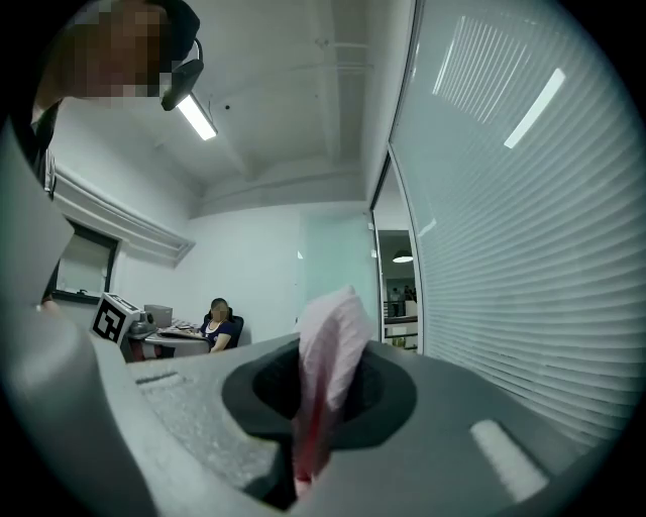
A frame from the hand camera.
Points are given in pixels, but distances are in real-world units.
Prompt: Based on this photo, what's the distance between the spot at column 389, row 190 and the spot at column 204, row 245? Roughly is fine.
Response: 3.1 m.

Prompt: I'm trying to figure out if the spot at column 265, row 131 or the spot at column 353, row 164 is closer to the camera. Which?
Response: The spot at column 265, row 131.

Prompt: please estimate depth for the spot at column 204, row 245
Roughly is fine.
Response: 2.1 m.

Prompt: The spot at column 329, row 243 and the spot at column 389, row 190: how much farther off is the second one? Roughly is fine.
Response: 0.3 m.

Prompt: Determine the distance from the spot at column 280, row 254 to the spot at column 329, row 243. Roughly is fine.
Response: 0.6 m.

